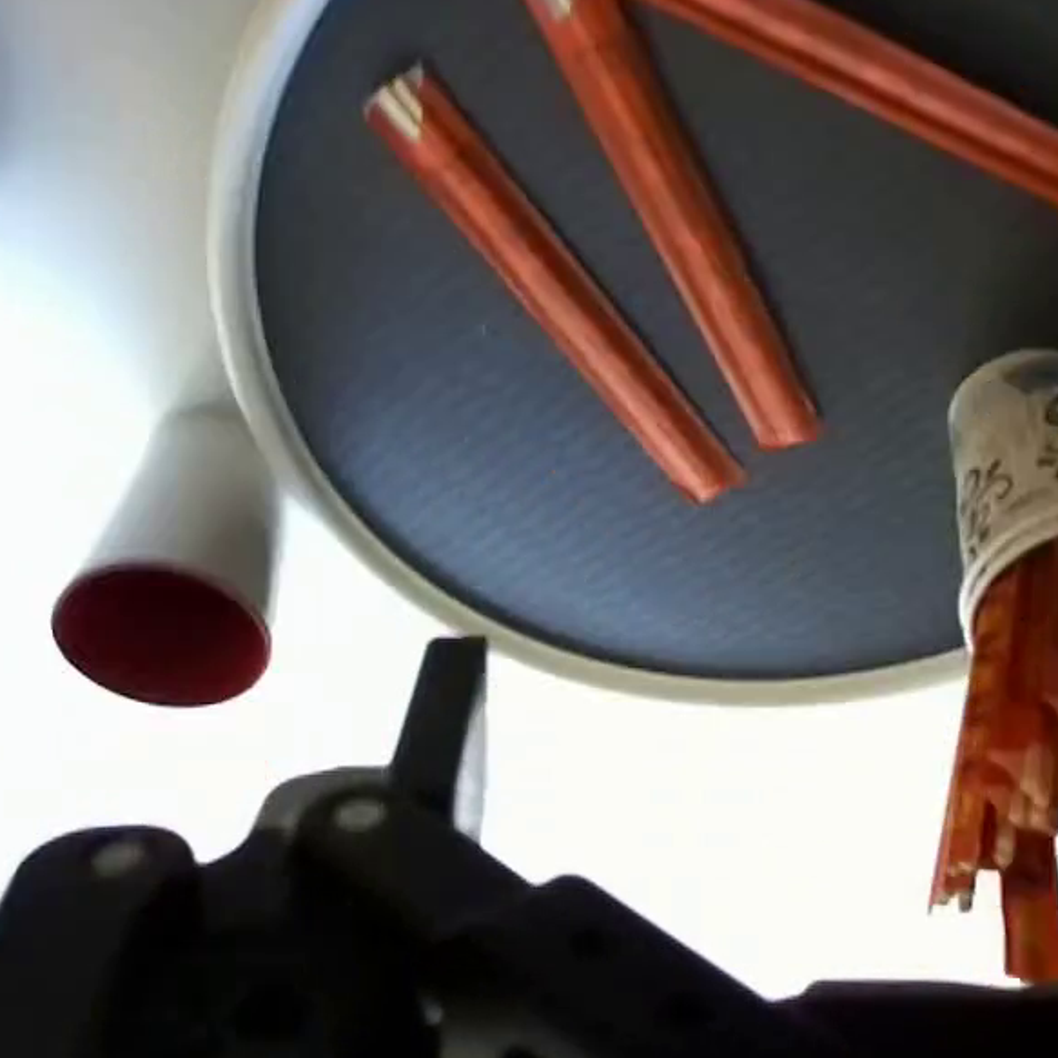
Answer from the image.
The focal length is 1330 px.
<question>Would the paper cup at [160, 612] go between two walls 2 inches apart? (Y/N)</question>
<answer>N</answer>
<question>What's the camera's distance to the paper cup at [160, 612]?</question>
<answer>21.8 inches</answer>
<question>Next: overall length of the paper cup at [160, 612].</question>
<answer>4.5 inches</answer>
